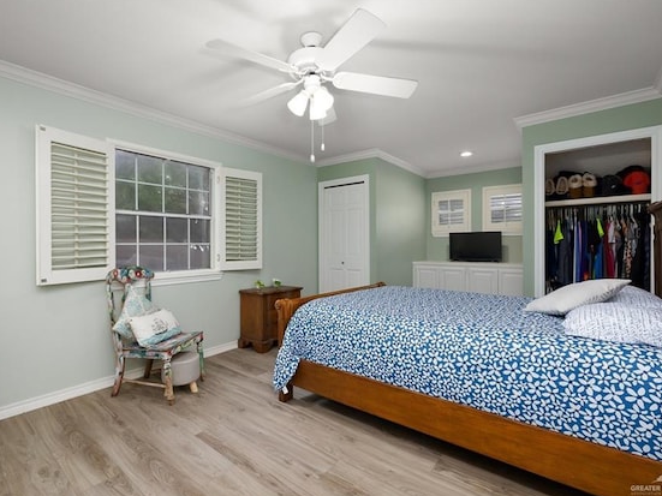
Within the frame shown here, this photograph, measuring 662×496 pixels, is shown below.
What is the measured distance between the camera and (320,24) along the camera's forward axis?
1992 mm

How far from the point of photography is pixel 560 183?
3.91m

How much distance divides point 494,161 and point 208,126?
170 inches

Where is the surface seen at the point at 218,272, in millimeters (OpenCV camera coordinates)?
(-1301, 274, 3790)

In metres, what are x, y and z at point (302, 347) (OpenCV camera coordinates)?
(-0.23, 0.75, 2.54)

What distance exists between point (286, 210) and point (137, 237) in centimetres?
198

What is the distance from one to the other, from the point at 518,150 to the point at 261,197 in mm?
3613

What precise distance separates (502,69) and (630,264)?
2.42 m

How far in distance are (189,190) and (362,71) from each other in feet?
7.23

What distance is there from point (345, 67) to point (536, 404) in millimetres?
2414

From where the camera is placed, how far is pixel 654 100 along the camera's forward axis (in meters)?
3.03

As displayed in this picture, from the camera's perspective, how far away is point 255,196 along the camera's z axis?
4.15 meters

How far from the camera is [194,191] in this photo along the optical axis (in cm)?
367

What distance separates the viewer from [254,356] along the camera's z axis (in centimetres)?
373

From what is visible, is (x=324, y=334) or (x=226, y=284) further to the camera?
(x=226, y=284)

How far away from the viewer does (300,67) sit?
2.11 meters

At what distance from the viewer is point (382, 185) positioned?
4830 mm

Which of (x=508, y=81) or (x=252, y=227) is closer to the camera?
(x=508, y=81)

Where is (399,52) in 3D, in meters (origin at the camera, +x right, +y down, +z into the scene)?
(0.46, -1.33, 2.31)

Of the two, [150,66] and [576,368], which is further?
[150,66]

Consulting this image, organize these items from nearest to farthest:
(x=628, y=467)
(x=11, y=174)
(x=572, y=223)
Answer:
(x=628, y=467), (x=11, y=174), (x=572, y=223)

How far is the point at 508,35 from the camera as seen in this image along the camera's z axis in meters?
2.18

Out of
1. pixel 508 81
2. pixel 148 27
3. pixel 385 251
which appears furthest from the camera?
pixel 385 251
